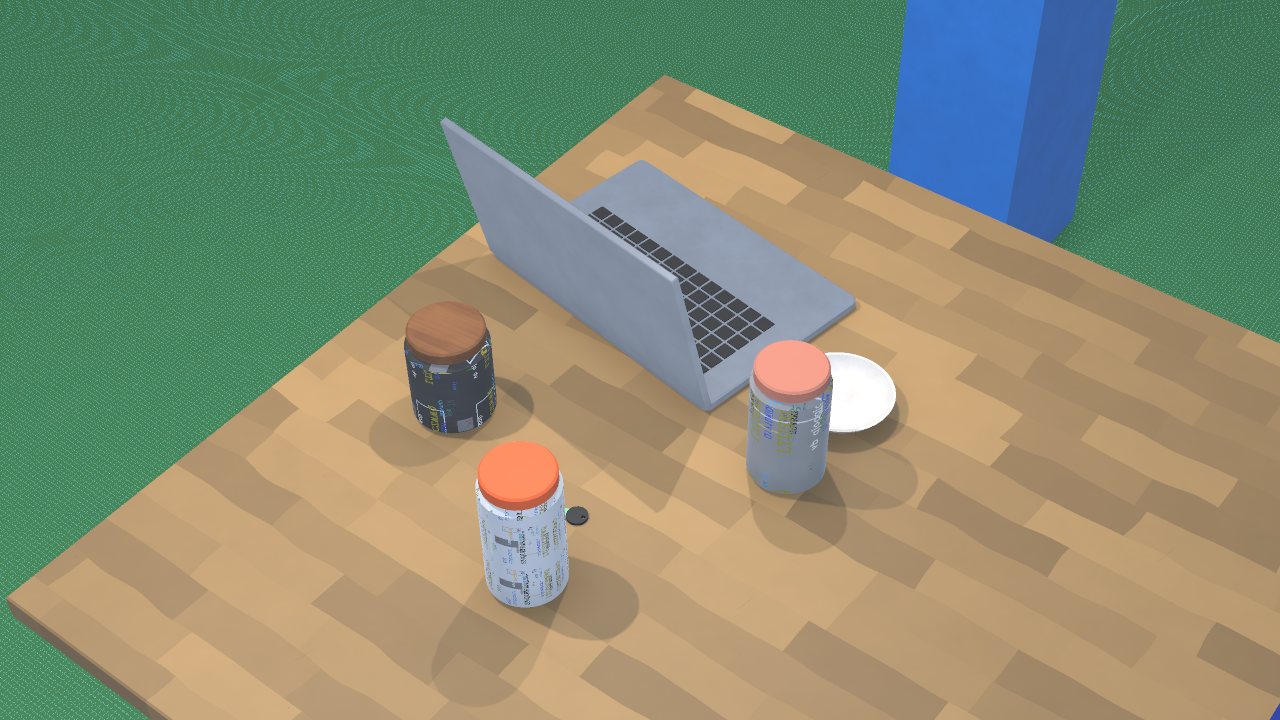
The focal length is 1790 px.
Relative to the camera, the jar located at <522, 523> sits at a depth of 5.0 feet.
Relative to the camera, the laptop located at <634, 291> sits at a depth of 5.5 feet.
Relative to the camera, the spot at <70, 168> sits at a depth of 11.3 feet.
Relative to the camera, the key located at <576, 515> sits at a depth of 5.5 feet.
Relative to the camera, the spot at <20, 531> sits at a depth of 9.2 feet.
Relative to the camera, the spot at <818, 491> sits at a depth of 5.6 feet.
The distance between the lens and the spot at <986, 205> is 9.8 feet.
